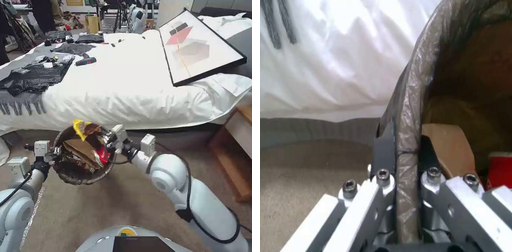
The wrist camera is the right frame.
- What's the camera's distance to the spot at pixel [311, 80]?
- Around 397 mm.
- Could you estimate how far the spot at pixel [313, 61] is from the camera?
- It's roughly 372 mm from the lens.
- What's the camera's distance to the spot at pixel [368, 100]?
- Its depth is about 423 mm.
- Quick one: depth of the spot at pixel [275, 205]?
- Roughly 577 mm from the viewpoint.
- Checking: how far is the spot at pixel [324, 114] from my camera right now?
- I'd estimate 473 mm.
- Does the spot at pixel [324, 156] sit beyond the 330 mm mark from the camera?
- yes
